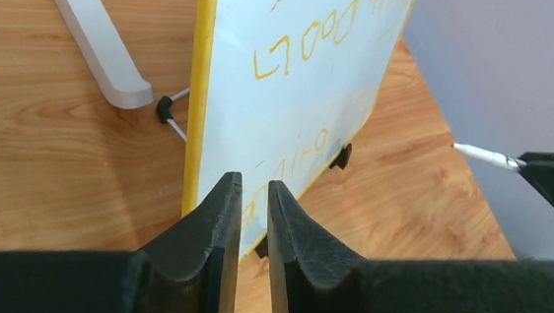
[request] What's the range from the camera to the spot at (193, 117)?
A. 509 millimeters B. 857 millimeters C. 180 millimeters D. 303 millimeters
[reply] C
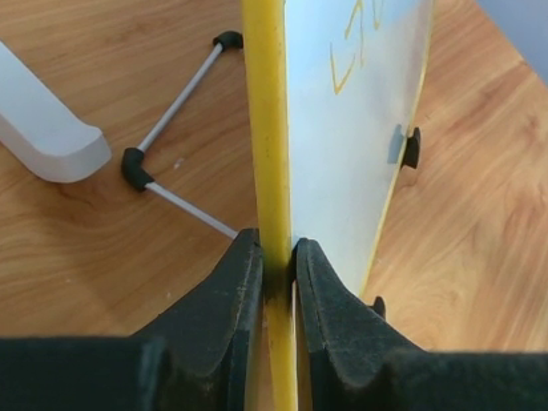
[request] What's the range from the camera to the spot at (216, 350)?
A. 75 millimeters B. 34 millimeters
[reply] A
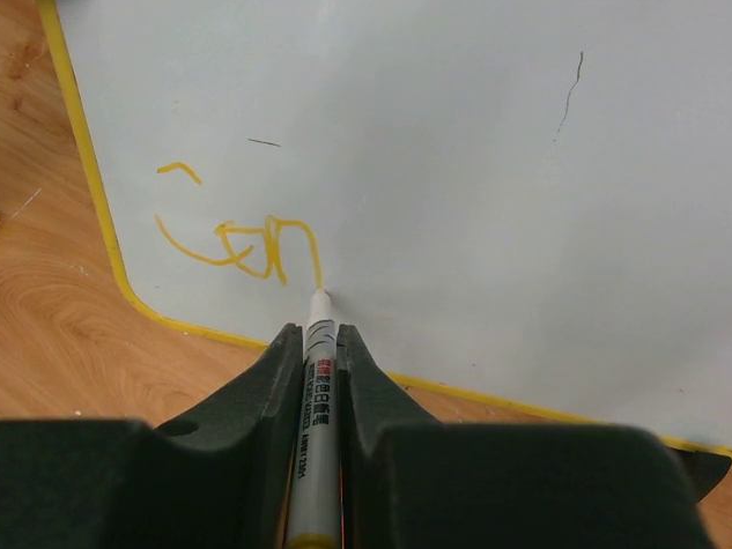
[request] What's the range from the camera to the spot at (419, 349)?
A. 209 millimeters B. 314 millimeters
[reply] A
